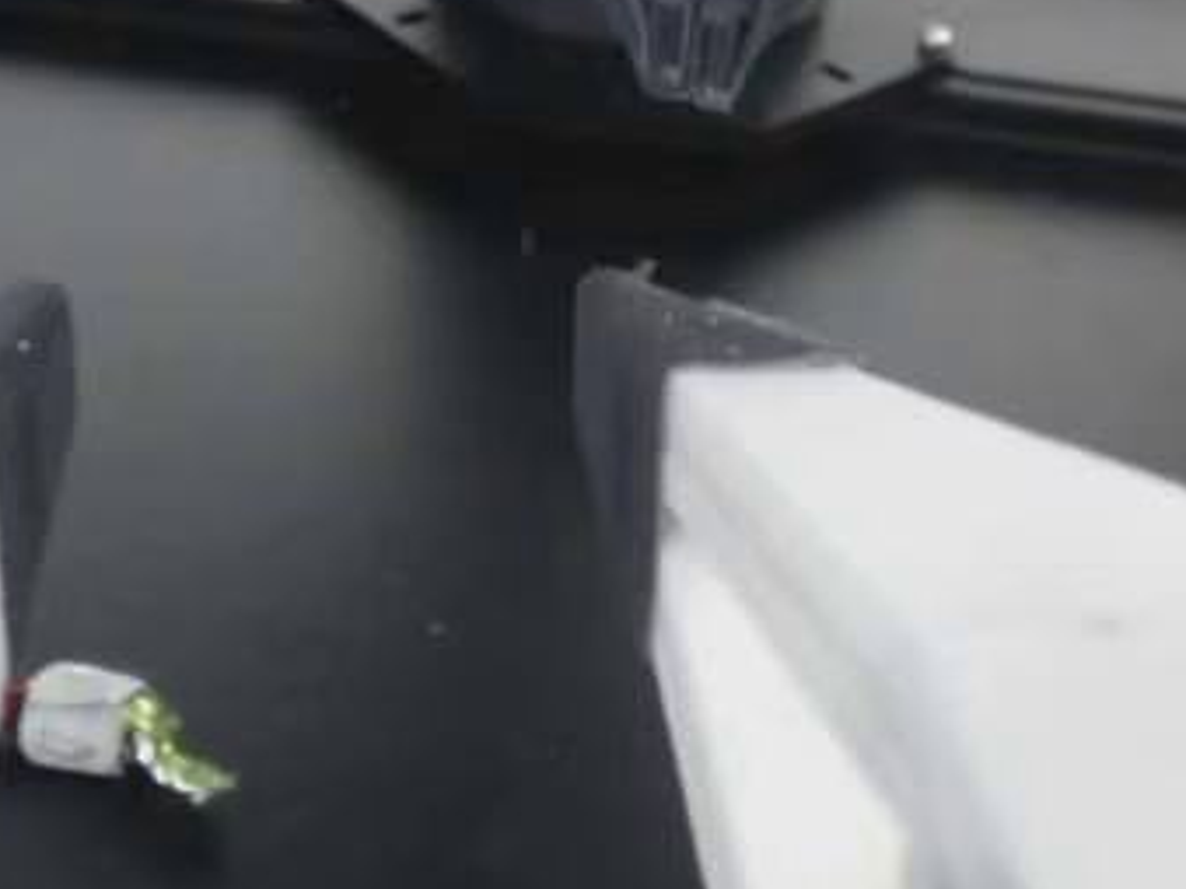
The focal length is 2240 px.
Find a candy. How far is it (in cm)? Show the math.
Location: (106, 726)
Edges: (115, 780), (139, 681)
Size in the image = √((139 − 115)² + (780 − 681)²) = 102 px
Real size ≈ 1.9 cm
Depth = focal length × real size / size in the image = 2240 × 1.9 / 102 = 41.7 cm
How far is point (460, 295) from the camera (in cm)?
57.7
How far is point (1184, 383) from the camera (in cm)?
56.7
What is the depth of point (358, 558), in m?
0.495
